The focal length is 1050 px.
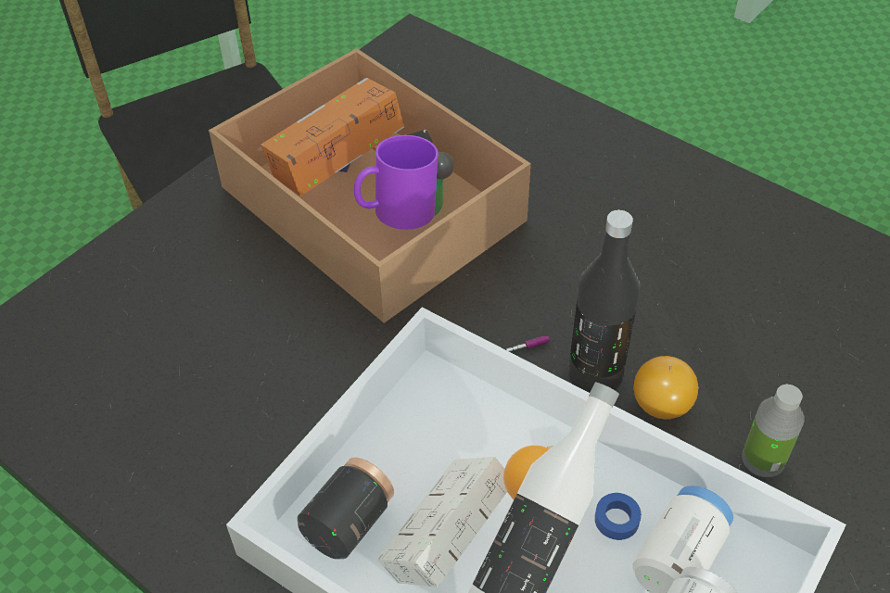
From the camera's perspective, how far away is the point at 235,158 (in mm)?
1611

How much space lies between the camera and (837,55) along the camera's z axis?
343.7 cm

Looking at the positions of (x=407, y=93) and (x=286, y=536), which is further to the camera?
(x=407, y=93)

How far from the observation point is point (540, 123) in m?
1.812

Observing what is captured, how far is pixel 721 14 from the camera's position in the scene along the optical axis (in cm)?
359.4

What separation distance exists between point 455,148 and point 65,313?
2.121 feet

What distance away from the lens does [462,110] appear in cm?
183.8

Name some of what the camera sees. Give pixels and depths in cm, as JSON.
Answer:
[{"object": "mug", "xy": [402, 187], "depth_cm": 151.1}, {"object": "plug", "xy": [530, 344], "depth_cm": 148.5}]

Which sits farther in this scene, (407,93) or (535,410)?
(407,93)

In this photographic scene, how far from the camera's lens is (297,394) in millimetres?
1446

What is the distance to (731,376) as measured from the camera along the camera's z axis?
4.775 feet

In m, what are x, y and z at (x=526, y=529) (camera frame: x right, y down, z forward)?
(0.087, 0.251, 1.134)

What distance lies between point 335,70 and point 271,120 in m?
0.140

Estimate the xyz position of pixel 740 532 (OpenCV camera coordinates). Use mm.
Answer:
(363, 290, 1297)

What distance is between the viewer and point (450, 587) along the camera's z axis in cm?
125.4

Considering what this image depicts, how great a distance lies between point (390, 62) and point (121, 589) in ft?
4.103

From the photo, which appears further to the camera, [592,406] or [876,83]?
[876,83]

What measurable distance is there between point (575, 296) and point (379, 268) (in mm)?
307
